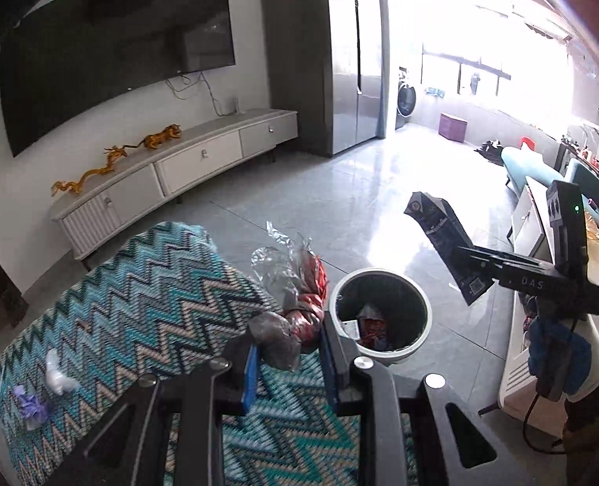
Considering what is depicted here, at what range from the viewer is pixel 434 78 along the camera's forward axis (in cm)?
259.4

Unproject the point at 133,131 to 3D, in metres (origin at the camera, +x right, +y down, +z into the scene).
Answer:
(-1.001, -0.701, 1.087)

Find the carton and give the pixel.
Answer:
(447, 250)

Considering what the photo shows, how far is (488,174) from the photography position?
1.874m

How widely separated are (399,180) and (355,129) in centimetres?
68.9

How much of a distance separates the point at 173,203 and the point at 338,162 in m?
1.255

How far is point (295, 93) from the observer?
1674 mm

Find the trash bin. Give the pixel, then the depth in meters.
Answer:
[381,316], 0.643 meters

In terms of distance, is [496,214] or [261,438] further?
[496,214]

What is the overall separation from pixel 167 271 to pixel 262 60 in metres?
2.013

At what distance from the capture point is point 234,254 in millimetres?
1057

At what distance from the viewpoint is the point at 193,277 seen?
32.4 centimetres

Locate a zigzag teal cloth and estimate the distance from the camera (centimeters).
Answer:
(138, 305), 28.5 centimeters

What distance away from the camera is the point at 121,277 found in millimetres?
321

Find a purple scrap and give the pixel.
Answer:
(31,406)

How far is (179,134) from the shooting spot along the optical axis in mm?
1254

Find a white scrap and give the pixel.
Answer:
[58,377]

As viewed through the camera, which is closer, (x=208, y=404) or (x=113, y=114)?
(x=208, y=404)

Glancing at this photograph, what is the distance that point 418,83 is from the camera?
277.5 cm

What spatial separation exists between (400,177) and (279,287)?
177.3 cm

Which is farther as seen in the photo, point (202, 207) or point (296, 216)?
point (202, 207)

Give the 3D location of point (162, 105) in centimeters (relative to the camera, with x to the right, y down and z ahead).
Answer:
(-86.3, -89.6, 117.0)
